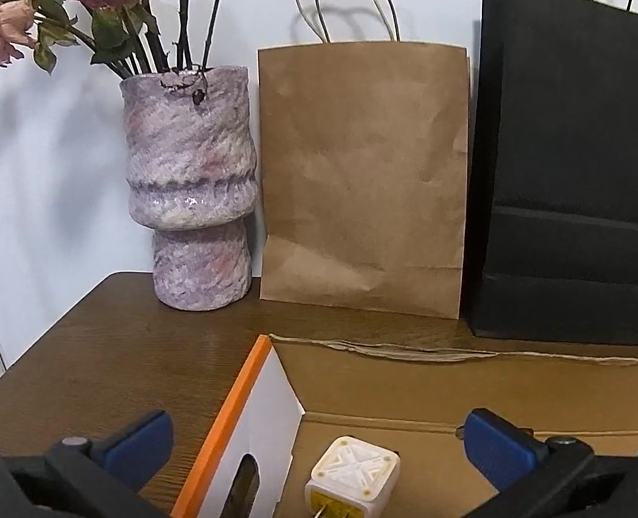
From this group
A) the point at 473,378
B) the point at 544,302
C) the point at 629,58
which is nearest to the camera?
the point at 473,378

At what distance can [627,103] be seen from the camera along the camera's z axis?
319 mm

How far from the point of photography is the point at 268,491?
9.10 inches

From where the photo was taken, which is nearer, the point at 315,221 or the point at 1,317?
the point at 315,221

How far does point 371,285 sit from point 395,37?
262 millimetres

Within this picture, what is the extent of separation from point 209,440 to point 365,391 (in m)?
0.128

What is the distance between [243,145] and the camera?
425 millimetres

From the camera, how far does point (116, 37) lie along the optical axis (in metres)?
0.359

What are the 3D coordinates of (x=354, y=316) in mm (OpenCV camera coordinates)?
(36, 57, 451)

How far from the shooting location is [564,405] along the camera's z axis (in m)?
0.276

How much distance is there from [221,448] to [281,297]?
0.927 feet

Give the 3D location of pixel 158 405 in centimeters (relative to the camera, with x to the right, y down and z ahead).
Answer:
(-12.4, 11.2, 32.5)

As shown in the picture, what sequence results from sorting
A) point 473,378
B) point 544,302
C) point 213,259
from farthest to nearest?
point 213,259 > point 544,302 > point 473,378

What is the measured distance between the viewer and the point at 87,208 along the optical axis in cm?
56.3

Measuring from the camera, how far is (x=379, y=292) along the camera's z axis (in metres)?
0.451

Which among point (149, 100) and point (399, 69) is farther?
point (399, 69)

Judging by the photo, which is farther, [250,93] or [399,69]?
[250,93]

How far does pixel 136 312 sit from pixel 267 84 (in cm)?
27.4

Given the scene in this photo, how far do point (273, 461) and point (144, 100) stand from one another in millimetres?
315

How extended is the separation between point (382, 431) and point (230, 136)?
28.4 cm

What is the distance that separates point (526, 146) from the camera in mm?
352

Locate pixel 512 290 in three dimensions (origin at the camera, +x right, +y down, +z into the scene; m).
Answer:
(0.179, 0.027, 0.397)

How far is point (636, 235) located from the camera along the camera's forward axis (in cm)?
35.7
